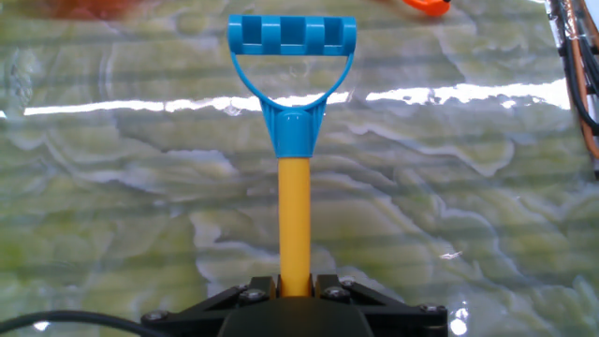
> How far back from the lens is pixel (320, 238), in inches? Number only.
13.1
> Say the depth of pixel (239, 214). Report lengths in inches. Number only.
13.3
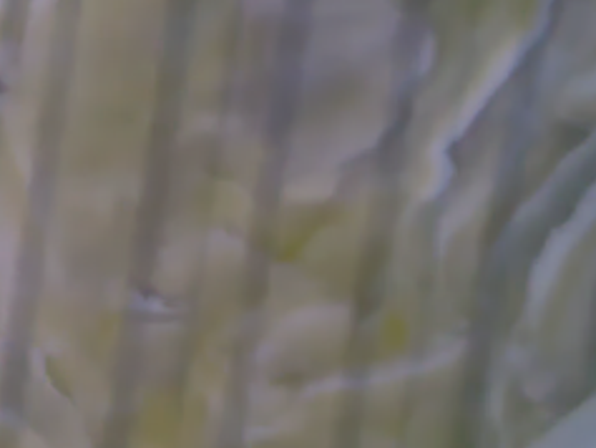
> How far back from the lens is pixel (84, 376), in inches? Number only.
15.6
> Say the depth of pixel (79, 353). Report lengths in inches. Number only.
15.6
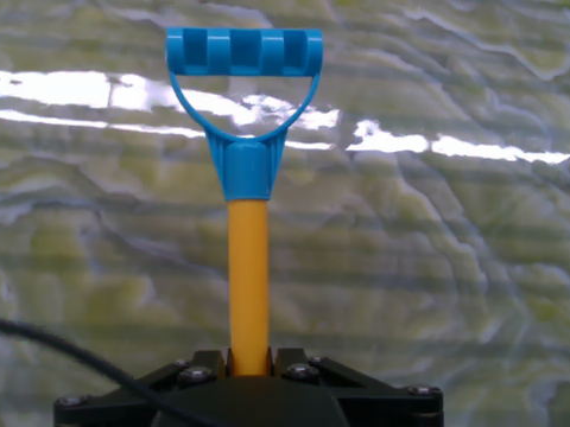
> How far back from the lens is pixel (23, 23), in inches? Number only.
14.8
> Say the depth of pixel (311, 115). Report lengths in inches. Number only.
15.1
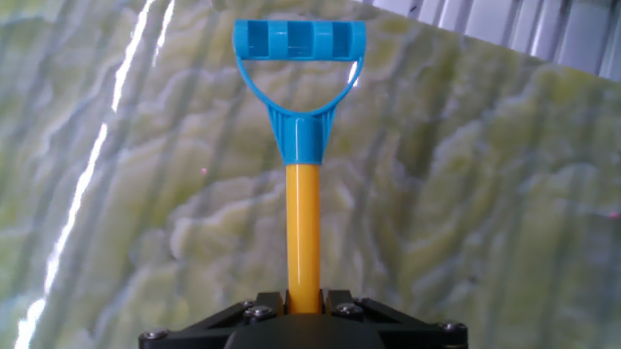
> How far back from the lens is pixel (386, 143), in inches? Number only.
14.4
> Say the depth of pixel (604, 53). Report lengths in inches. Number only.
14.8
